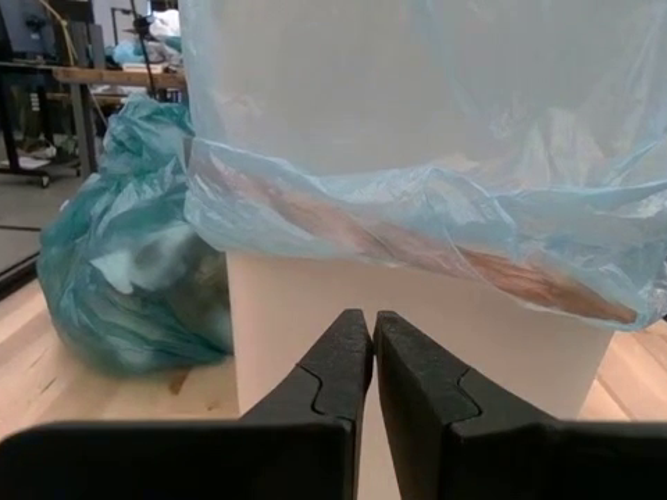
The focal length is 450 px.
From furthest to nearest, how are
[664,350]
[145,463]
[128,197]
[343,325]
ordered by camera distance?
[664,350]
[128,197]
[343,325]
[145,463]

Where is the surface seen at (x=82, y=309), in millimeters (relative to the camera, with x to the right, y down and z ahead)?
(-178, 42, 318)

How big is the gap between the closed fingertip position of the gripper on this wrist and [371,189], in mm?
66

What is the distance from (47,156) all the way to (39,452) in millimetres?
4015

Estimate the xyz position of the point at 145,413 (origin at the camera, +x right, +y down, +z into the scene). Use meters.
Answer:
(-0.137, 0.119, 0.325)

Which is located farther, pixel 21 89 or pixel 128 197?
pixel 21 89

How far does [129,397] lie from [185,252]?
120 mm

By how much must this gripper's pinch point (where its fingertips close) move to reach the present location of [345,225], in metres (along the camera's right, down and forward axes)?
(-0.006, -0.029, 0.050)

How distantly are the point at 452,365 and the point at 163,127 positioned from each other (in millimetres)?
401

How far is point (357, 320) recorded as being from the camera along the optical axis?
0.098 meters

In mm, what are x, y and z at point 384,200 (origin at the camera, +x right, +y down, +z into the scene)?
(18, -17, 156)

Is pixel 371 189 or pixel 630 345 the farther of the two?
pixel 630 345

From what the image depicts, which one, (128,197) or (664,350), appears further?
(664,350)

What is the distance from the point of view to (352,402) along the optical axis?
0.206 feet

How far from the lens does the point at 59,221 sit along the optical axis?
424 millimetres

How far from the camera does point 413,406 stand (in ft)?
0.238

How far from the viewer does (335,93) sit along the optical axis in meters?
0.164

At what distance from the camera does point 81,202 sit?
41.2 centimetres

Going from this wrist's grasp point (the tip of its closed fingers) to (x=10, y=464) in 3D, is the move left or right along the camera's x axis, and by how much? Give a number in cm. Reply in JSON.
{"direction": "left", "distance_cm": 3.6}

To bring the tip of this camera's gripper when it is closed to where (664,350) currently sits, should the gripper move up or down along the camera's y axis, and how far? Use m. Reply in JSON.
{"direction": "down", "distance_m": 0.079}

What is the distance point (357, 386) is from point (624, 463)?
0.038 m

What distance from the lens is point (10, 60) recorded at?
295.0 centimetres

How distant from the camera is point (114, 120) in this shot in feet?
1.333

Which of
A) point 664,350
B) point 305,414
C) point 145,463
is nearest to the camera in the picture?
point 145,463

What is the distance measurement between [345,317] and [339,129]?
0.299 feet

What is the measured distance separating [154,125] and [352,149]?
0.298 m

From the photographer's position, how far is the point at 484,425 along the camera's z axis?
56 millimetres
